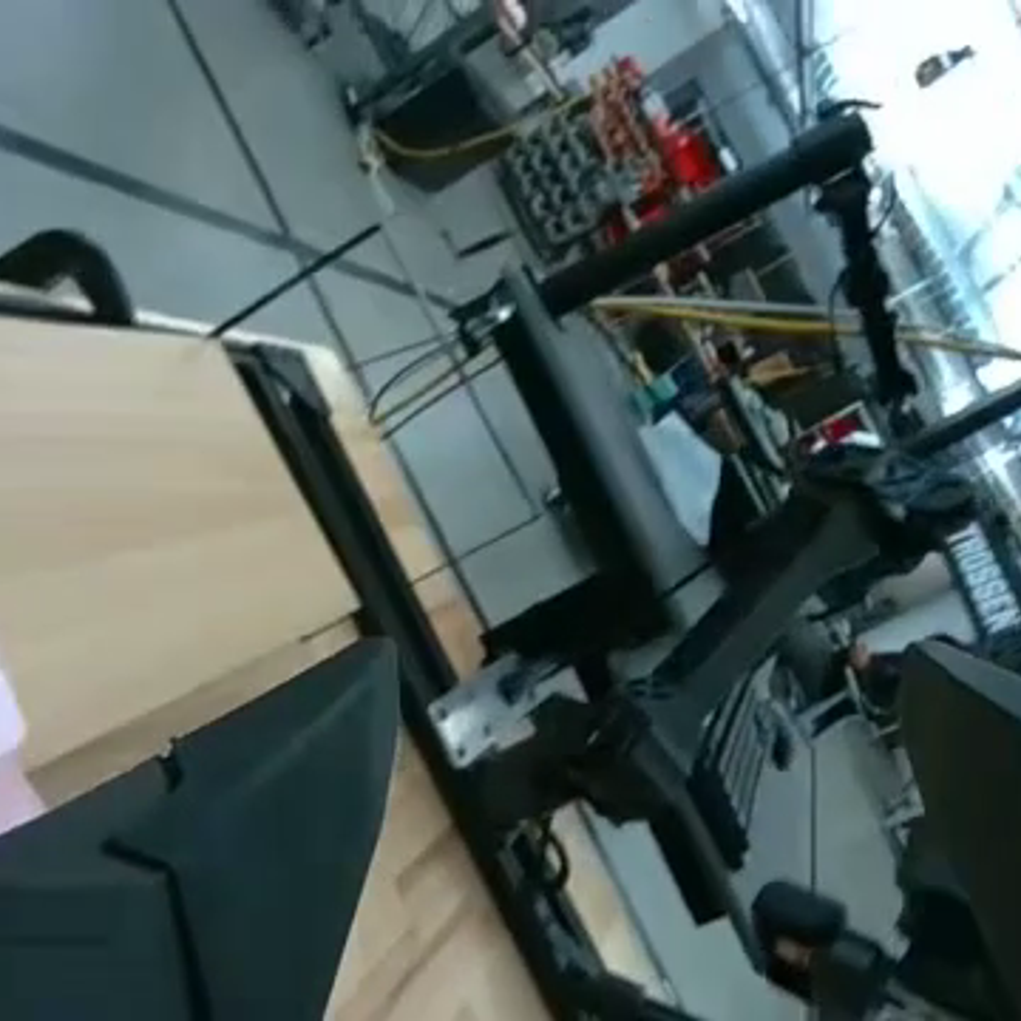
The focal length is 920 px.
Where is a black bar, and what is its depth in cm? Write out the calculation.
Position in the image: (823, 154)
Edge pixels: (543, 297), (866, 130)
Apparent size = sqrt((866 - 543)^2 + (297 - 130)^2) = 364 px
Actual size: about 38.4 cm
Depth = focal length * actual size / apparent size = 920 * 38.4 / 364 = 97.1 cm
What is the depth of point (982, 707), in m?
0.087
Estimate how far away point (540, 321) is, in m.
1.007
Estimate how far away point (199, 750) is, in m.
0.075
